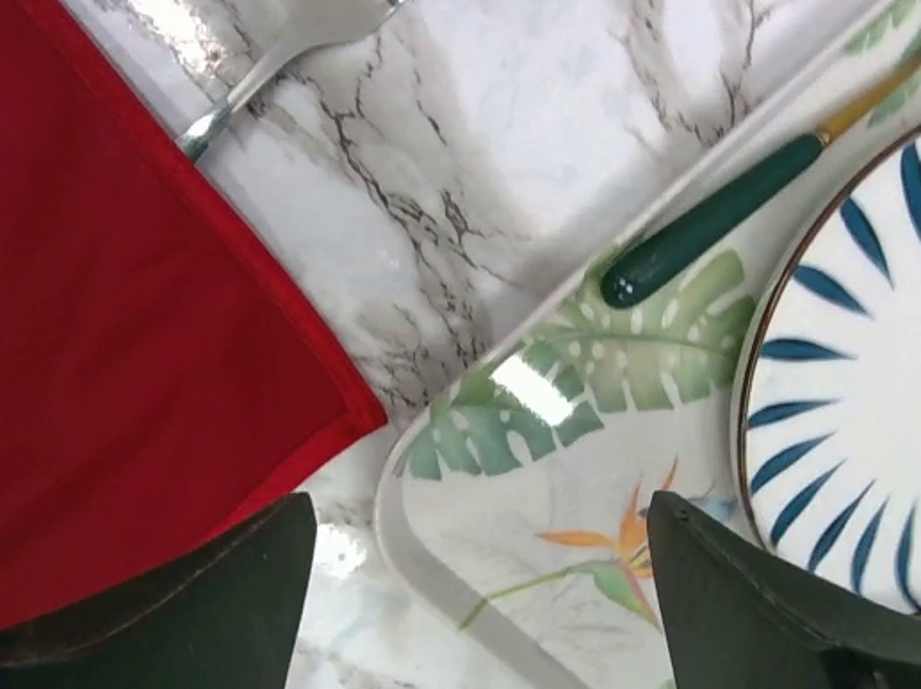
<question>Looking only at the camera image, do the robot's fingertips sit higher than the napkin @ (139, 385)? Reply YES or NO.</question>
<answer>NO</answer>
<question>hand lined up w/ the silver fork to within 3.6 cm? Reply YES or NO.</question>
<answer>NO</answer>
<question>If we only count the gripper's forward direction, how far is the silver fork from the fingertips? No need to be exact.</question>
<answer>12 cm</answer>
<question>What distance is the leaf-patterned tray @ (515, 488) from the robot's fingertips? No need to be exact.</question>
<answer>10 cm</answer>
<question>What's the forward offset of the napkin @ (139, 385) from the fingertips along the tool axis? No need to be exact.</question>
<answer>6 cm</answer>
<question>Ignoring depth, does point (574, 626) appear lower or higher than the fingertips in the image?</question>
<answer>lower</answer>
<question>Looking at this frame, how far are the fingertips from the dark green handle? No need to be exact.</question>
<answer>12 cm</answer>
